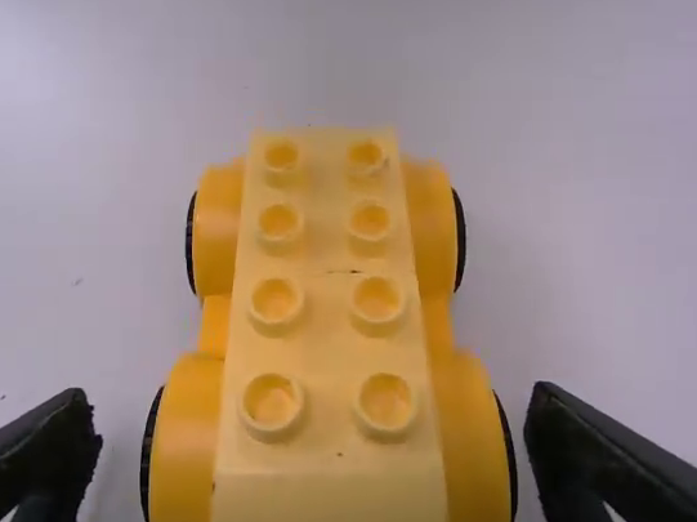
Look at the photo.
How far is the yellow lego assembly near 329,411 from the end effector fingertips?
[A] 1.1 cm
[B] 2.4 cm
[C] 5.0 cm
B

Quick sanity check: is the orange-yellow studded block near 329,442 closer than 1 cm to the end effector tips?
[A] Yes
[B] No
B

